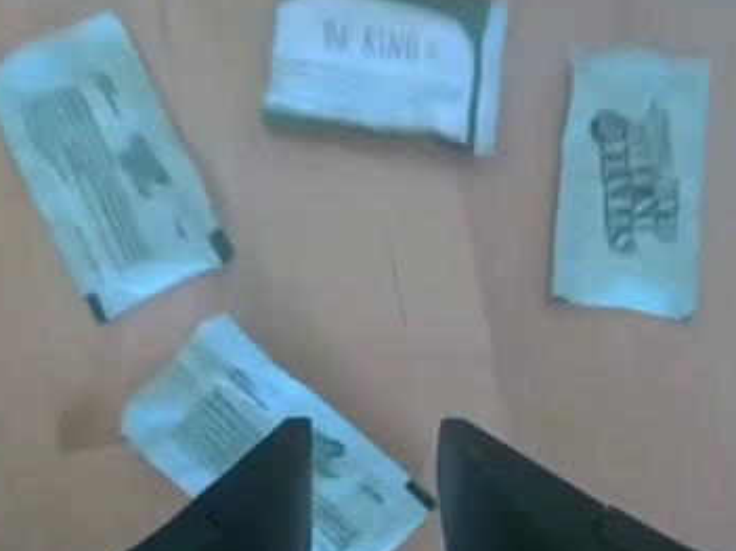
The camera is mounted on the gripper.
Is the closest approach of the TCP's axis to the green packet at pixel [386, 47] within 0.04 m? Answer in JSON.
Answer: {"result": false}
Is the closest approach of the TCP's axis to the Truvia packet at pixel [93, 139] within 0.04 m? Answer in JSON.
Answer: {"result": false}
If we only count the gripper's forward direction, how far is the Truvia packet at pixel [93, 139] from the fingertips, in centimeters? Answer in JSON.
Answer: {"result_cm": 5.7}
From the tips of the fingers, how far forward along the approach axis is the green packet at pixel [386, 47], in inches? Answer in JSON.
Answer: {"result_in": 2.8}
